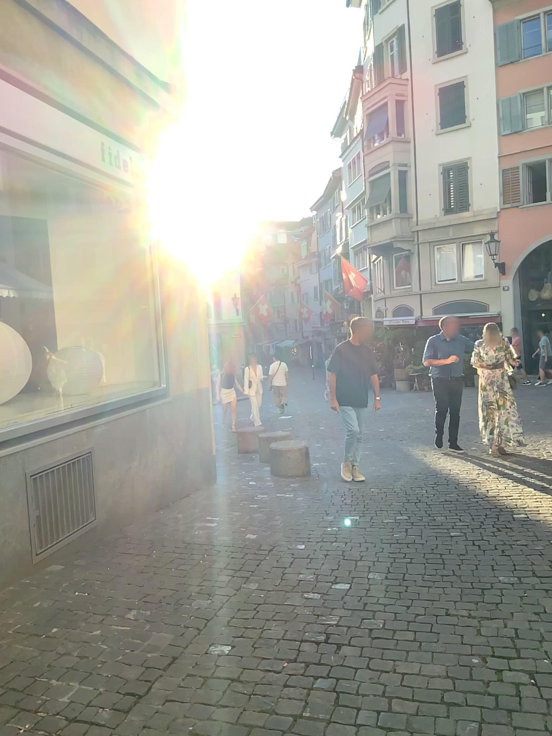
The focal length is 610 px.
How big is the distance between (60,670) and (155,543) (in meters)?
1.76

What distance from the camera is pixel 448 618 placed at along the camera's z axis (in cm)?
311

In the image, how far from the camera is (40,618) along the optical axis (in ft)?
10.5

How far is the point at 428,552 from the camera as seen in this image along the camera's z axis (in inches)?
164

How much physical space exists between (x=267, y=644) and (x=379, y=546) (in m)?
1.64

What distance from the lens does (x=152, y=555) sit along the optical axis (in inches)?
166

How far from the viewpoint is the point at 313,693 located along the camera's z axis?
248 cm

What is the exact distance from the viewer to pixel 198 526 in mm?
4922

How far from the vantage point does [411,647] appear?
283cm

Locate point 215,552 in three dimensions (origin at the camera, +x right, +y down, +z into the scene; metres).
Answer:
(-0.42, 1.35, 4.30)

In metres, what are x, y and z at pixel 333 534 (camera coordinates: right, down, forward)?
(0.45, 1.33, 4.67)

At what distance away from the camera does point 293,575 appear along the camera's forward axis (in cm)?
382

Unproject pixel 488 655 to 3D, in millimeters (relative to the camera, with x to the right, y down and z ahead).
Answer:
(949, 1310, 2715)

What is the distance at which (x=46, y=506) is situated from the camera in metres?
4.08

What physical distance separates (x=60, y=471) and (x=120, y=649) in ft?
5.50
